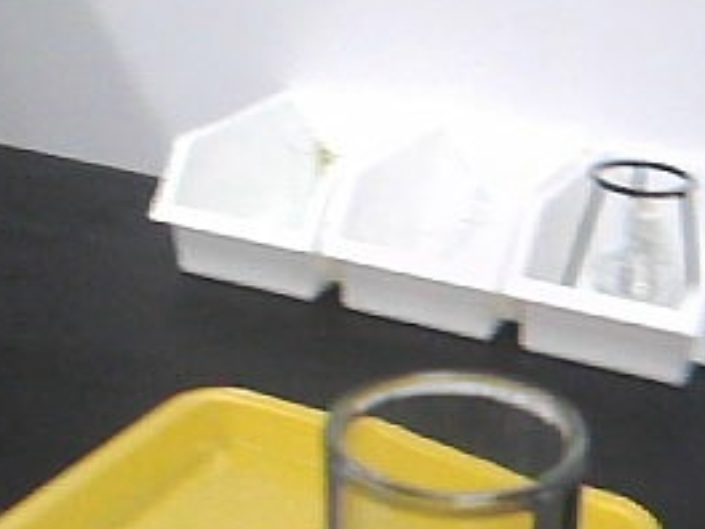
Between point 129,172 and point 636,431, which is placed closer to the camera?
point 636,431

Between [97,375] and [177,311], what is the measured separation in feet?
0.417

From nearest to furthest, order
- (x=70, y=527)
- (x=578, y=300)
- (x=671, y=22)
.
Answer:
(x=70, y=527) → (x=578, y=300) → (x=671, y=22)

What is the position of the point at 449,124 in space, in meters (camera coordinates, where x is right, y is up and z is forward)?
(0.091, 0.130, 1.232)

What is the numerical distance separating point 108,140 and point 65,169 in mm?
55

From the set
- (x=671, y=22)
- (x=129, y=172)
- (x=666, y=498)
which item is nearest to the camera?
(x=666, y=498)

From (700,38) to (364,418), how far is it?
3.498 ft

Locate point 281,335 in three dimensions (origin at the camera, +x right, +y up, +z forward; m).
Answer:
(-0.056, -0.057, 1.055)

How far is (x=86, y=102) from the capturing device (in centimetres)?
141.8

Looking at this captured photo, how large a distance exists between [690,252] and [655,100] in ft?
0.548

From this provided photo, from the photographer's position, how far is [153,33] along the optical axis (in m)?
1.352

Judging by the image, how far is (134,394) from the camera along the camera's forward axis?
95.7 centimetres

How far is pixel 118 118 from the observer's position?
4.623ft

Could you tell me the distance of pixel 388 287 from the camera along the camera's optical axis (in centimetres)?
107.1

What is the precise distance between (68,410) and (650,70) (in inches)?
22.36

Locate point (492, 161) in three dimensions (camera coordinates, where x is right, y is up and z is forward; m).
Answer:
(0.130, 0.095, 1.223)

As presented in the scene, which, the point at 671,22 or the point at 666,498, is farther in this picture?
the point at 671,22

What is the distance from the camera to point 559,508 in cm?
10.3

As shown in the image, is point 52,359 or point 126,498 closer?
point 126,498

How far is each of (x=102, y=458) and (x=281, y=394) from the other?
18.1 centimetres

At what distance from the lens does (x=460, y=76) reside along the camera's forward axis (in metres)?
1.220

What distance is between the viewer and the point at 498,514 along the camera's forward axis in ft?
0.338

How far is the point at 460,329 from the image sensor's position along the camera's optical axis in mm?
1059
